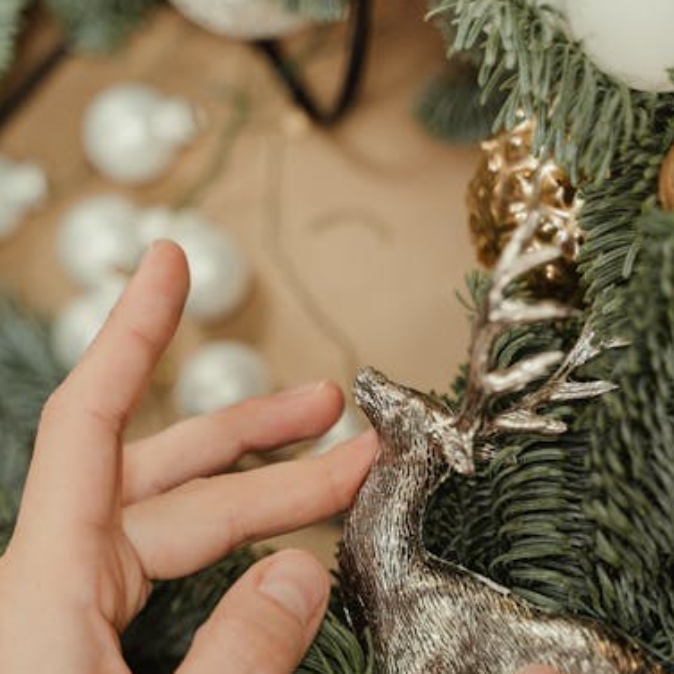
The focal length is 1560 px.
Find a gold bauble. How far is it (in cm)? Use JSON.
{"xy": [515, 202], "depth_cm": 45.0}
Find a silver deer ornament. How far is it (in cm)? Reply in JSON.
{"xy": [444, 598], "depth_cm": 39.5}
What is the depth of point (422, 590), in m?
0.397
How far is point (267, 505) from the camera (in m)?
0.479
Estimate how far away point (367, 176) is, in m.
0.614
